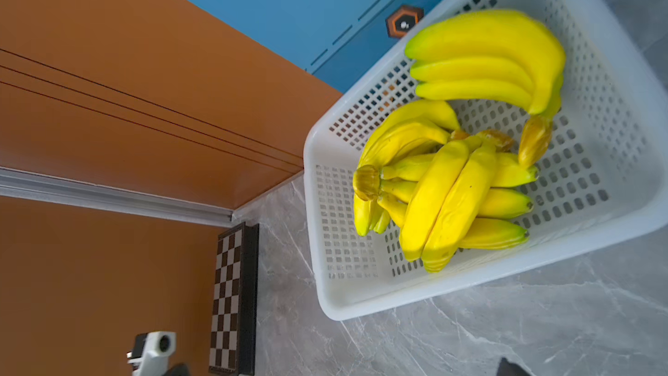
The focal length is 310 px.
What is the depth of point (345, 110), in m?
0.436
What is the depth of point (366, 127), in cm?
46.0
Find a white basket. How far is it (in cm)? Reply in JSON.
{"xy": [616, 185], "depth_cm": 27.7}
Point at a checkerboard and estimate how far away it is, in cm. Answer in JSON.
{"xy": [233, 321], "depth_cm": 69.9}
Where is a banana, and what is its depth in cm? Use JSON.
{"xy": [447, 163], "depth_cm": 30.1}
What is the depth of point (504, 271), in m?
0.238
